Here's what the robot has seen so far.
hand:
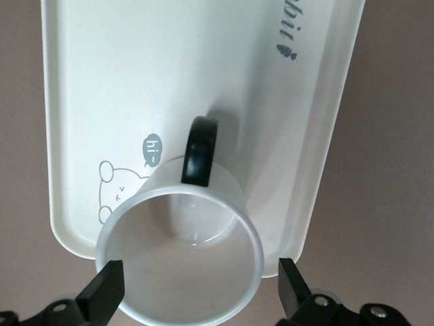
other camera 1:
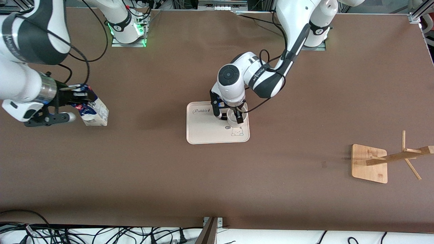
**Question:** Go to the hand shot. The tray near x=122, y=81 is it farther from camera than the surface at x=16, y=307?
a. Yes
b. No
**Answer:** b

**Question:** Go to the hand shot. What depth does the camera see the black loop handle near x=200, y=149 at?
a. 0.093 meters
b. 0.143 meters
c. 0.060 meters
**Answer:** b

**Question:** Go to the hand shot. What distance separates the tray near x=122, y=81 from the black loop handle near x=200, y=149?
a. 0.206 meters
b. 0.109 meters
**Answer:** b

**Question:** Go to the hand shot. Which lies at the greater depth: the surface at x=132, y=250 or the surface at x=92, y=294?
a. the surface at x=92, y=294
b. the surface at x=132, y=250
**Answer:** b

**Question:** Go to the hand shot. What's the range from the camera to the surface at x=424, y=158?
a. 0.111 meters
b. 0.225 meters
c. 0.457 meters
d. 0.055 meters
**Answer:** b

